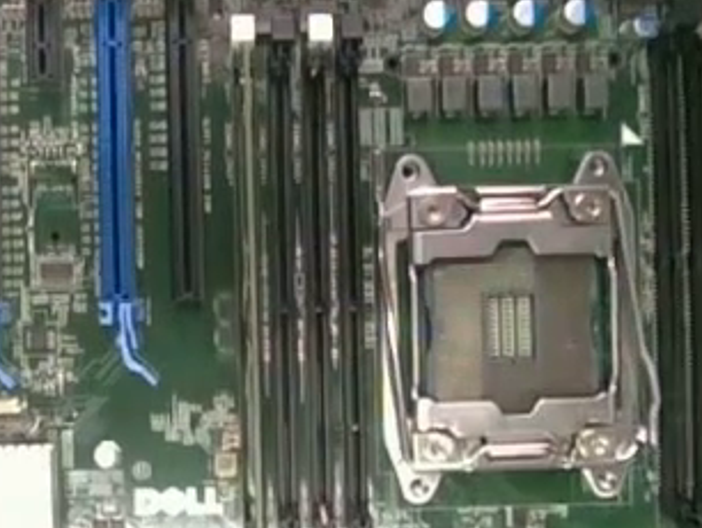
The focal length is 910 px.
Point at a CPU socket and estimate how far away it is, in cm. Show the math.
Location: (515, 359)
Edge pixels: (514, 186), (521, 468)
Span in pixels = sqrt((521 - 514)**2 + (468 - 186)**2) = 282 px
Real span ~ 8.3 cm
Depth = focal length * real span / span in pixels = 910 * 8.3 / 282 = 26.8 cm
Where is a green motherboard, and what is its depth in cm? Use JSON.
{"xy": [168, 159], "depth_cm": 27.0}
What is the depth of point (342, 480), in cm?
26.8
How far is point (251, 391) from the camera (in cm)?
27.0
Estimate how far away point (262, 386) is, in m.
0.269
